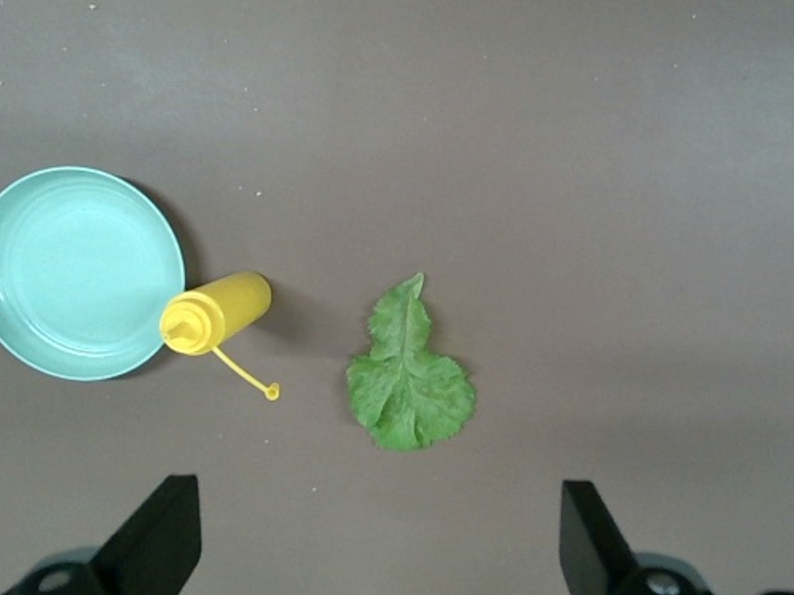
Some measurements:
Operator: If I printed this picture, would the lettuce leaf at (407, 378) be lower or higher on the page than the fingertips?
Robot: higher
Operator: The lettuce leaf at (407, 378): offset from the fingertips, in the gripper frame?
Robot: 3 mm to the left / 93 mm down / 414 mm forward
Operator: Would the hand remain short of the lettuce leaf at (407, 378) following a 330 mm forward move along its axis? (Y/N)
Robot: Y
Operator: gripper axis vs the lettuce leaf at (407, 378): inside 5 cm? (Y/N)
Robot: N
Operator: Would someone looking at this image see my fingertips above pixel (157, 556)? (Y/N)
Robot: Y
